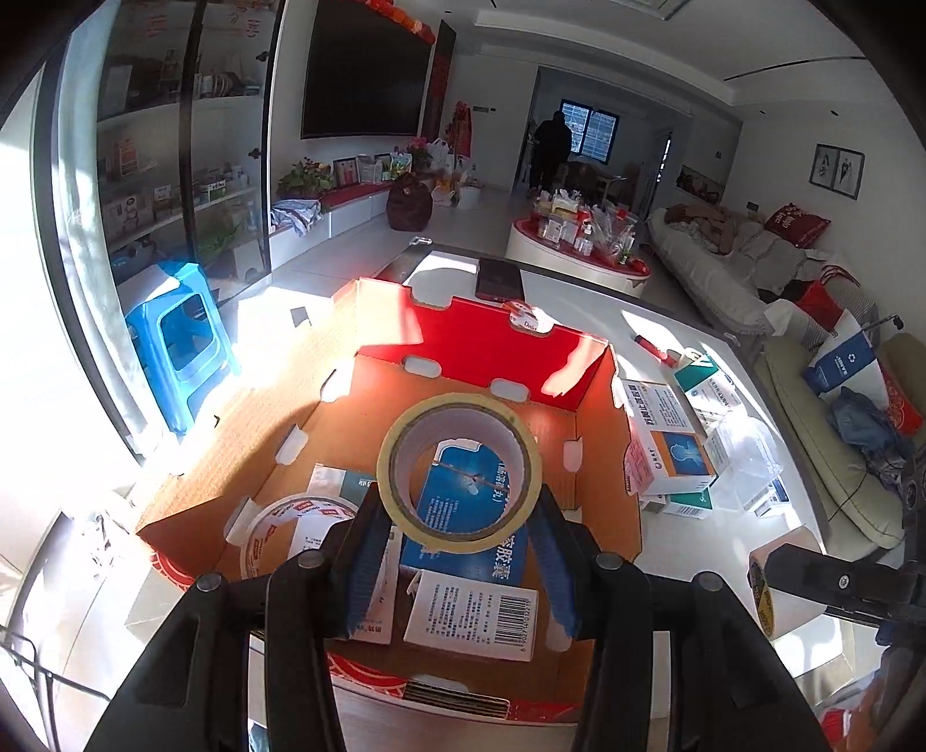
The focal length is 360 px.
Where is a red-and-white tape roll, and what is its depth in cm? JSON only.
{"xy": [278, 533], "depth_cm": 18.9}
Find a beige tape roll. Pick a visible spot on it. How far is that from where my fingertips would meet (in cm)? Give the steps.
Where the fingertips would meet: pixel (455, 490), depth: about 13.1 cm
Beige tape roll: pixel (400, 463), depth: about 10.1 cm
Ahead = object depth - fingertip depth = 10.1 - 13.1 = -3.0 cm
Right of the fingertips: about -1.6 cm
Down from the fingertips: about -1.6 cm
Total distance = sqrt(ahead^2 + right^2 + down^2) = sqrt((-3.0)^2 + (-1.6)^2 + (-1.6)^2) = 3.8 cm
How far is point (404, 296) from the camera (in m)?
0.300
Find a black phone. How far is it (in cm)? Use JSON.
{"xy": [498, 278], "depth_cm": 55.2}
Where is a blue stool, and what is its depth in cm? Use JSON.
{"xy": [174, 347], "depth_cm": 98.3}
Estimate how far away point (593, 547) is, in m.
0.083
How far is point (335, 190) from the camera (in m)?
2.076
